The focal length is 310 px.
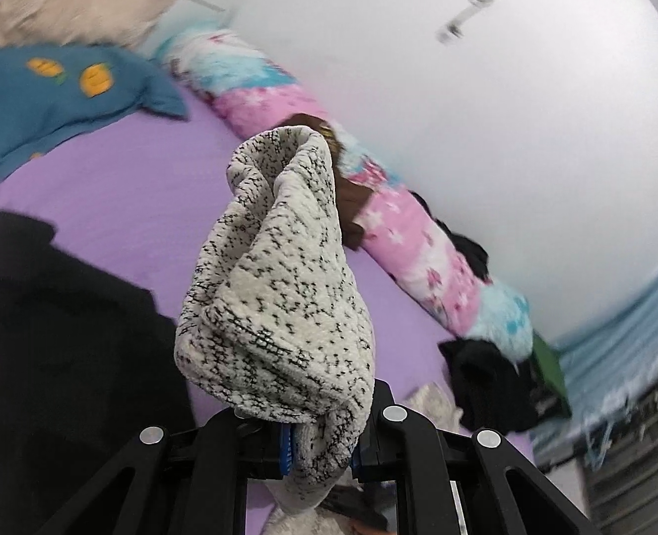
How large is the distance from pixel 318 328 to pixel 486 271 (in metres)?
1.37

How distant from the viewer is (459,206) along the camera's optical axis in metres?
1.28

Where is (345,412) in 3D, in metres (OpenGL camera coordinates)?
(0.004, -0.036, -0.071)

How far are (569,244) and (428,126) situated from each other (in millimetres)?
907

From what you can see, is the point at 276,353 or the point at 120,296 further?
the point at 120,296

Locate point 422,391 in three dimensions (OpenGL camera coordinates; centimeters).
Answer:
(20.6, -26.8, -60.9)

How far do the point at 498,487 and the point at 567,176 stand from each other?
5.103 ft

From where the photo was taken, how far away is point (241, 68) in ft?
2.99

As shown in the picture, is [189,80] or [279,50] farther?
[279,50]

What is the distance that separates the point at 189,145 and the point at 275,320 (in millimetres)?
812

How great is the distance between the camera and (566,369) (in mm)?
1248

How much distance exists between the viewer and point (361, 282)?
85.3 cm

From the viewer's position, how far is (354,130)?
1234 millimetres

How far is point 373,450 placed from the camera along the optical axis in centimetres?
6.9

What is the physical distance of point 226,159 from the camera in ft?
2.60

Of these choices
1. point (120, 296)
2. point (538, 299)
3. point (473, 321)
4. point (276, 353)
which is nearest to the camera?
point (276, 353)

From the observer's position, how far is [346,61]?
111.2 cm
